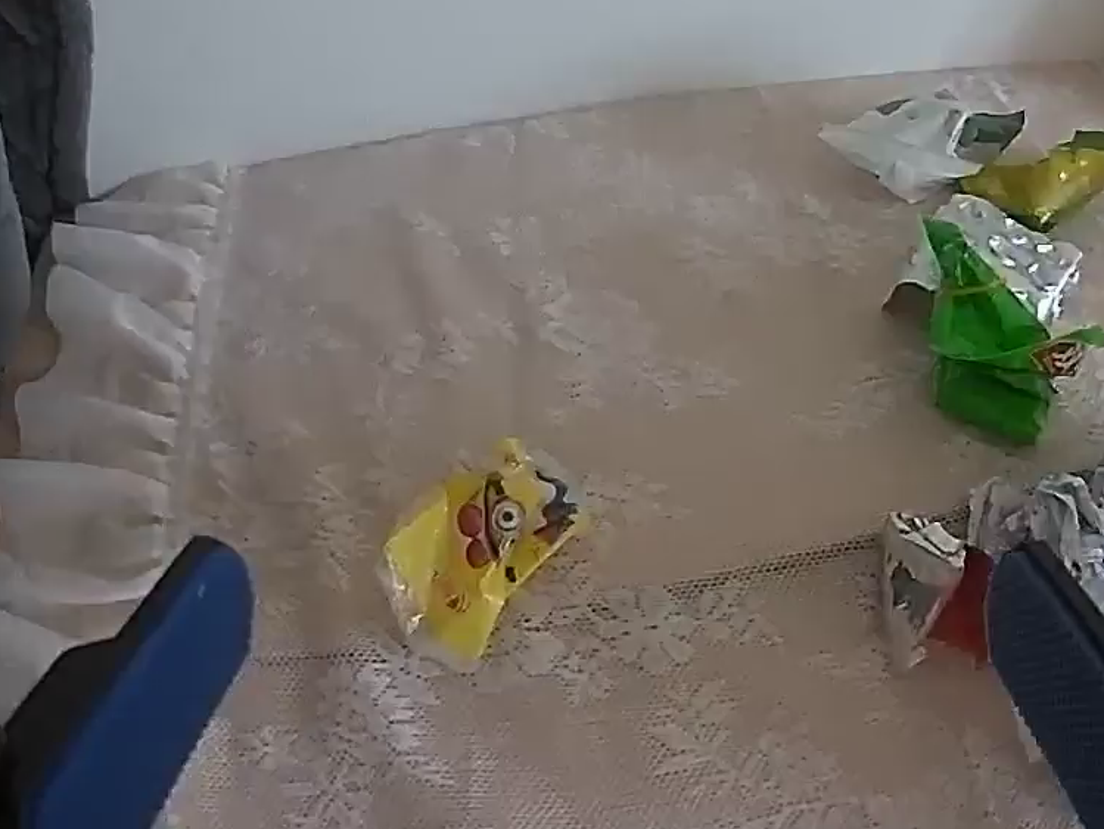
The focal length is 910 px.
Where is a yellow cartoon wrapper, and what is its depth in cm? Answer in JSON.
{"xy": [490, 524], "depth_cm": 29.5}
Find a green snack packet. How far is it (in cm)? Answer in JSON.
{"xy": [1039, 192], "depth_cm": 42.5}
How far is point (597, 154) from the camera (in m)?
0.48
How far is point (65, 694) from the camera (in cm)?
7.1
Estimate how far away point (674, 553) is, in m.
0.32
